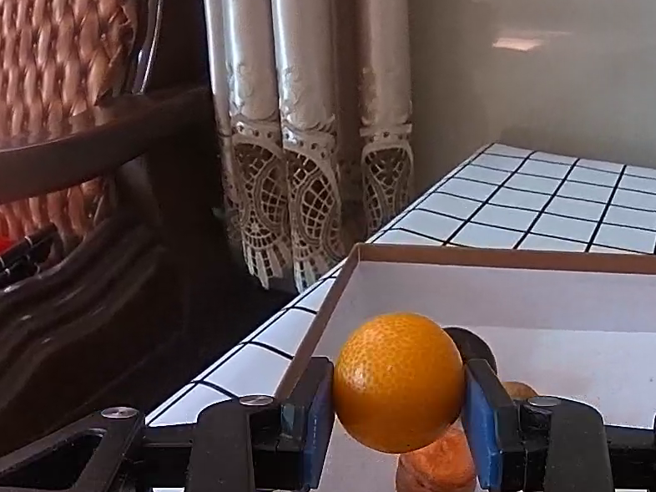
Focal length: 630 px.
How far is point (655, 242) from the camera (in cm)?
42.5
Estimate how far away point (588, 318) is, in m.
0.32
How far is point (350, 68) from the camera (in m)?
0.61
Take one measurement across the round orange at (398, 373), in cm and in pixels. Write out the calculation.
Physical size ≈ 3.3 cm
Edge pixels: (398, 313), (398, 453)
Size in the image = 453 − 313 = 140 px
